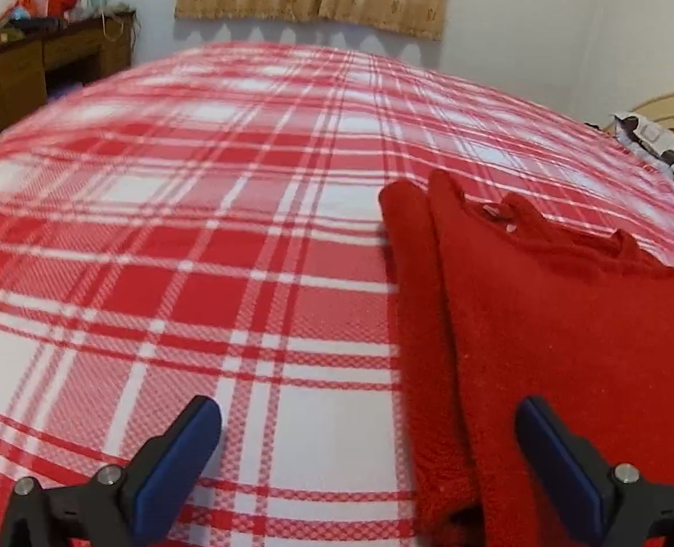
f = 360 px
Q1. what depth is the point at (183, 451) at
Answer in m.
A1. 0.083 metres.

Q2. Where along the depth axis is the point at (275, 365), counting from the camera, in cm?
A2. 14.4 centimetres.

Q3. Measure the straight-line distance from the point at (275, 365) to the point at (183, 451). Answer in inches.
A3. 2.5 inches.

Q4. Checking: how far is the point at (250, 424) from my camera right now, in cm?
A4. 12.2 centimetres.

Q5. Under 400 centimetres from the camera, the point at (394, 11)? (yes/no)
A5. Yes.

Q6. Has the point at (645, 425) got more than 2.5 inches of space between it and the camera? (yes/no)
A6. Yes.

